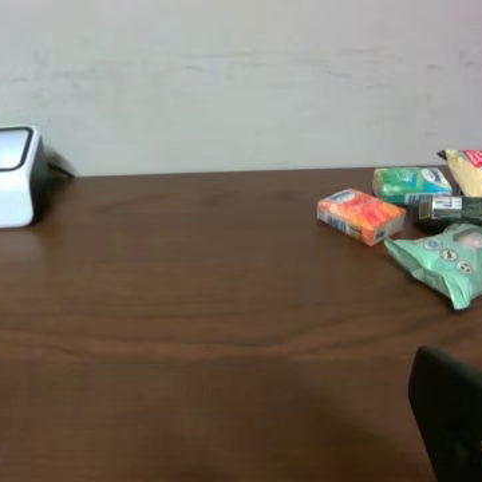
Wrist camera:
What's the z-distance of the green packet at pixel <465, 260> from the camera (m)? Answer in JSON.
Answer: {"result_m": 0.353}
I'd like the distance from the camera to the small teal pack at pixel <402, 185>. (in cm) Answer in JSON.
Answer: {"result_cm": 47.4}
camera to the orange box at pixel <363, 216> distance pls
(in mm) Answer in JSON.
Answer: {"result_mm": 426}
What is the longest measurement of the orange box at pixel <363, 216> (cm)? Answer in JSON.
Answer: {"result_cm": 7.8}
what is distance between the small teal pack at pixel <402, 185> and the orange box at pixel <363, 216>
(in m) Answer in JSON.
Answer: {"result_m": 0.087}
